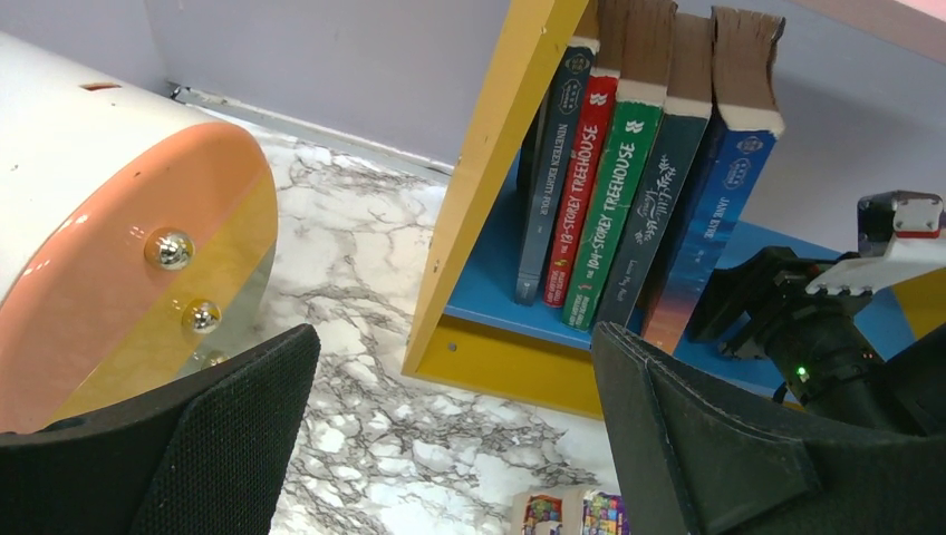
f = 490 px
Checking alignment with the blue board located at 481,303: does the arm go left or right?
Answer:
right
What lateral correction lines the TCP up with the blue book located at 743,130?
Answer:
right by 13.5 cm
Forward gap along the tool axis between gripper tips and the blue board located at 481,303?
Answer:
13.8 cm
Compute the distance along the gripper's forward axis from the finger tips to the blue book located at 743,130.
Answer:
11.6 cm
